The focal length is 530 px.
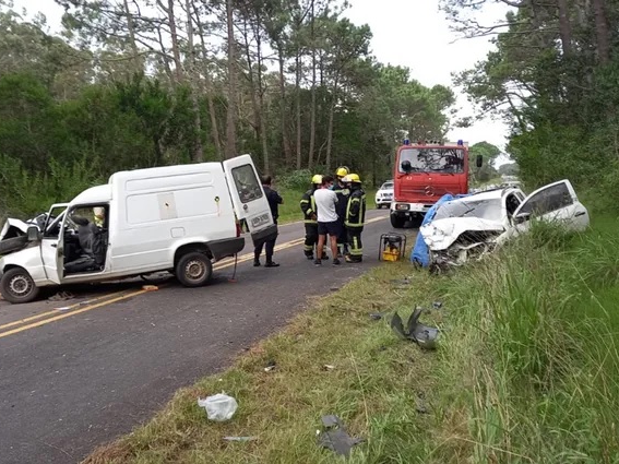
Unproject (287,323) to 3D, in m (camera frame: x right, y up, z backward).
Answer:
(-0.26, -1.10, -6.40)

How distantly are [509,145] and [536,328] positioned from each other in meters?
20.2

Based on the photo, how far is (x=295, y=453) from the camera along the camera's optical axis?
3.29 m

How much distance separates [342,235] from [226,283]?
2.76 m

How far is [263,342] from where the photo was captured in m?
5.62

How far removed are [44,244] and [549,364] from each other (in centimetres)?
725

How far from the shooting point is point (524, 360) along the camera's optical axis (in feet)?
12.0

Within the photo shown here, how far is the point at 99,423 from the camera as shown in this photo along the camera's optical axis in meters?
3.96

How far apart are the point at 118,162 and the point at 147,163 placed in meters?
1.24

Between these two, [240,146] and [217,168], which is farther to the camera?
[240,146]

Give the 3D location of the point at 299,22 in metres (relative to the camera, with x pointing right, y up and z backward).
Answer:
(-0.67, 14.04, -35.72)

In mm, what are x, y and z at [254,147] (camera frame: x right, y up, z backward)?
(-3964, 6095, -38538)

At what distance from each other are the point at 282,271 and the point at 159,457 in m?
6.72

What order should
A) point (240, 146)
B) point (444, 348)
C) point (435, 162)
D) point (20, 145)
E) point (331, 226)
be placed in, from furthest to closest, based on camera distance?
point (240, 146) > point (20, 145) > point (435, 162) > point (331, 226) > point (444, 348)

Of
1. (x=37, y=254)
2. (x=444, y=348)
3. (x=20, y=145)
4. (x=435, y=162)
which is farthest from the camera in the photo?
(x=20, y=145)

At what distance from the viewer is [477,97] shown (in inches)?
1555

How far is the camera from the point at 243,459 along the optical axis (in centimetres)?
333

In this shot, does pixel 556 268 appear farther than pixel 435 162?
No

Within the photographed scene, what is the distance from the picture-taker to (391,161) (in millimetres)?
19557

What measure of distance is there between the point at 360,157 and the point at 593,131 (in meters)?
29.3

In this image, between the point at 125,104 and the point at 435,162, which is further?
the point at 125,104

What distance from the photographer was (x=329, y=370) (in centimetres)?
472

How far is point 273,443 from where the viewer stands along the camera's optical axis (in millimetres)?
3439
